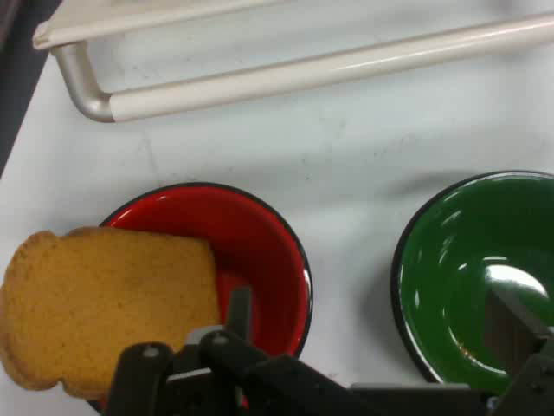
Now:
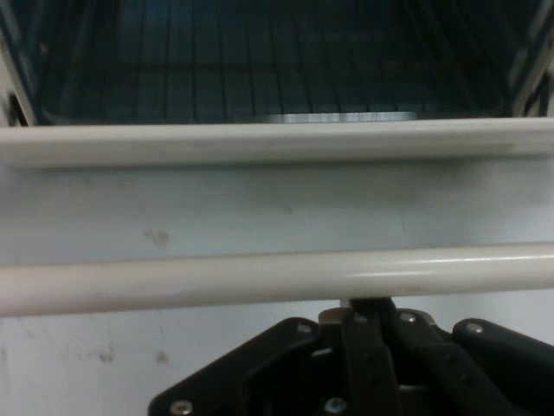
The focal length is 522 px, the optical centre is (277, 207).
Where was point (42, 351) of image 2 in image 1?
[153, 81]
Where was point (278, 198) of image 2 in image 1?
out of view
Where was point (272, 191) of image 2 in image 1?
out of view
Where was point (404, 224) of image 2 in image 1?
out of view
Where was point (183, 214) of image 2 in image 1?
out of view
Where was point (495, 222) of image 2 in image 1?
out of view
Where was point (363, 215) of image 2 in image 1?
out of view
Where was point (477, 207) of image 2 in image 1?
out of view
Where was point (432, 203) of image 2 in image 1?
out of view
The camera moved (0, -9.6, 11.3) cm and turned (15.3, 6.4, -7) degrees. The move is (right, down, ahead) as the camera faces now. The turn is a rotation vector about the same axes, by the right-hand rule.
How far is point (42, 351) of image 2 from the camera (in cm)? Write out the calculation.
Same point in image 1: (153, 81)
Lens distortion: small
Without the rotation = (153, 81) rotated by (-15.3, -6.4, 7) degrees = (102, 203)
Parallax in y = 203 - 351 = -148 px
Pixels from centre = 203 - 207 = -4 px
Depth = (focal length * move down - pixels from centre * move ahead) / parallax = (522 * (-9.6) - (-4) * 11.3) / (-148) = (-5011.2 - (-45.2)) / (-148) = -4966 / (-148) = 33.6 cm
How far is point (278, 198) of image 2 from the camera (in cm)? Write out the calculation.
Same point in image 1: out of view, so can't triangulate
Depth: about 42.9 cm
